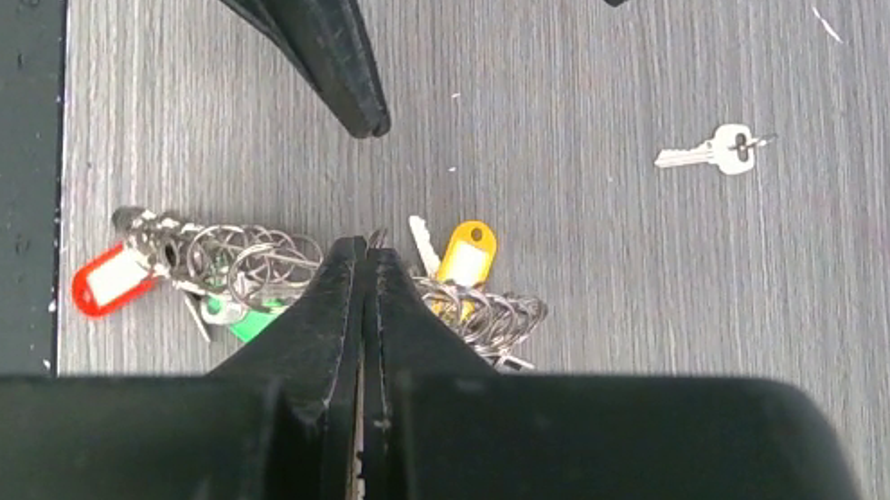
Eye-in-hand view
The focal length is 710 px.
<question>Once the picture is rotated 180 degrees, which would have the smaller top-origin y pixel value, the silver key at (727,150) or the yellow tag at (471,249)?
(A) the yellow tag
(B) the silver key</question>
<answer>A</answer>
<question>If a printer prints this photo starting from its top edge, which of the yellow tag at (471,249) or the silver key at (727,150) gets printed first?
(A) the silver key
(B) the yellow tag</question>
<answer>A</answer>
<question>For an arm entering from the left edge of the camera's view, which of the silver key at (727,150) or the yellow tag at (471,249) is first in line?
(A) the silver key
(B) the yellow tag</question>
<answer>B</answer>
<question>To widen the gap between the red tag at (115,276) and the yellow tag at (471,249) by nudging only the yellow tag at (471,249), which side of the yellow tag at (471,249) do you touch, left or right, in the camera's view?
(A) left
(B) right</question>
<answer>A</answer>
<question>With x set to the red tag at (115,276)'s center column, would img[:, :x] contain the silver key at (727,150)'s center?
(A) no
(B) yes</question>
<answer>A</answer>
